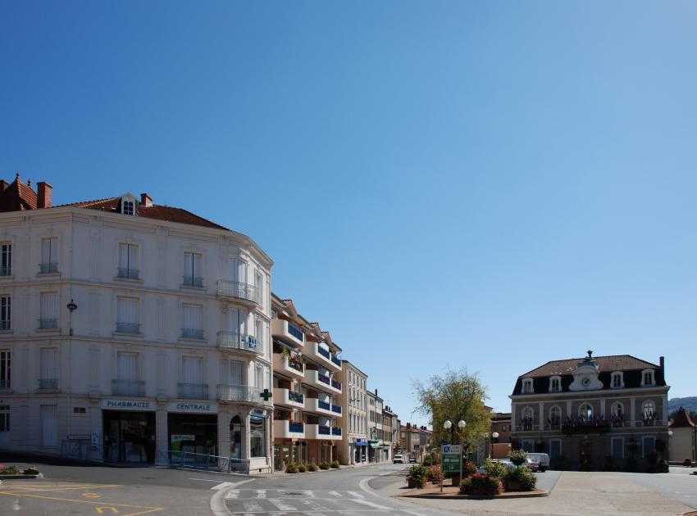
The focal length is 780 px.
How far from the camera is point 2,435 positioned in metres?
41.2

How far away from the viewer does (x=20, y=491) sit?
2356cm

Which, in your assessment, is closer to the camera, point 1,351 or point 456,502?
point 456,502

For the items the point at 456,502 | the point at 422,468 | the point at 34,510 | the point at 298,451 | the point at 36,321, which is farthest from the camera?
the point at 298,451

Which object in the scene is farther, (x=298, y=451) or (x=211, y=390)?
(x=298, y=451)

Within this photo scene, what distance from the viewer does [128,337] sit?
43.7 metres

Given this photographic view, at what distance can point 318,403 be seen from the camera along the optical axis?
69625mm

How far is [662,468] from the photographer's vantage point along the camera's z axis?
73375 mm

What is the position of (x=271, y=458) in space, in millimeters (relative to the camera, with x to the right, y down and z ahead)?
(-5270, 13635, 52812)

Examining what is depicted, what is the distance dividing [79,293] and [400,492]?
69.3 feet

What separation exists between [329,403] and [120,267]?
38.0 m

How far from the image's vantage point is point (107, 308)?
43406 mm

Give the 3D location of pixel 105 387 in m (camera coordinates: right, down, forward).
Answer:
(-13.36, 7.09, 42.66)

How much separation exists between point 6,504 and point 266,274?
3566 centimetres

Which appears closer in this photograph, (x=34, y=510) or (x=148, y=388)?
(x=34, y=510)

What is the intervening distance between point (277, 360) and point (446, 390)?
18.3 metres

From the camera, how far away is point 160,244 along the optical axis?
150 ft

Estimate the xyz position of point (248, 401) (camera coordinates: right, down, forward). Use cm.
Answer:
(-612, 884, 4769)

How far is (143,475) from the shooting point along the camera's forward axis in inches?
1324

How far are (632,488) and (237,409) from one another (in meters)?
22.9

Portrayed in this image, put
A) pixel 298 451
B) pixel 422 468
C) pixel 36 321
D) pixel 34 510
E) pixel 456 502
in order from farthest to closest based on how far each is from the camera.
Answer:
pixel 298 451 > pixel 36 321 > pixel 422 468 > pixel 456 502 > pixel 34 510

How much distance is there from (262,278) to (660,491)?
2950 centimetres

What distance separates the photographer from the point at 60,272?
139 ft
